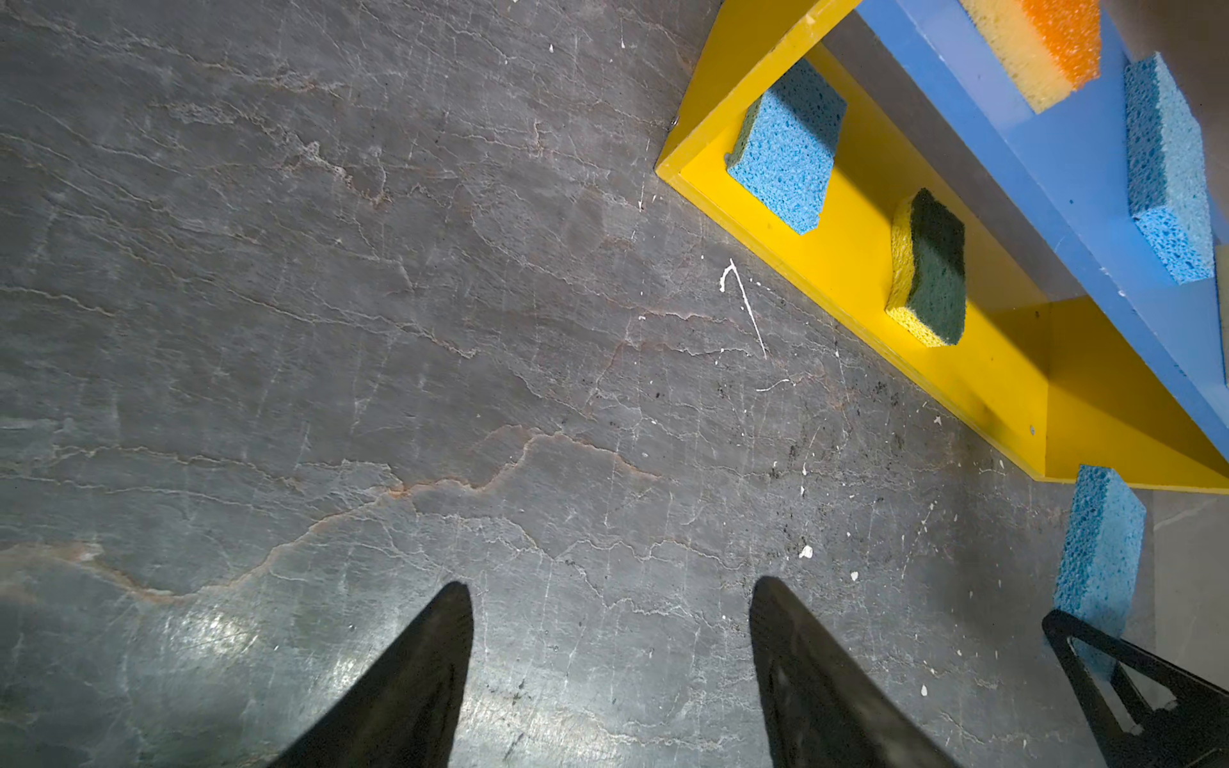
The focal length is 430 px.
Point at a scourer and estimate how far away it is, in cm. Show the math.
Position in the image: (928, 230)
Edges: (923, 344), (934, 197)
Apparent span = √((934 − 923)² + (344 − 197)²) = 147 px
True span ≈ 11.7 cm
Depth = focal length × true span / apparent span = 430 × 11.7 / 147 = 34.2 cm
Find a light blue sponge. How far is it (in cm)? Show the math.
Position in the image: (1094, 590)
Edges: (1088, 623), (1117, 474)
Apparent span = √((1117 − 1088)² + (623 − 474)²) = 152 px
True span ≈ 9.4 cm
Depth = focal length × true span / apparent span = 430 × 9.4 / 152 = 26.6 cm
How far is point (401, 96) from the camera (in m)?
0.22
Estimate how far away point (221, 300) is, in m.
0.17
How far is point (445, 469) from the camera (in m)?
0.20
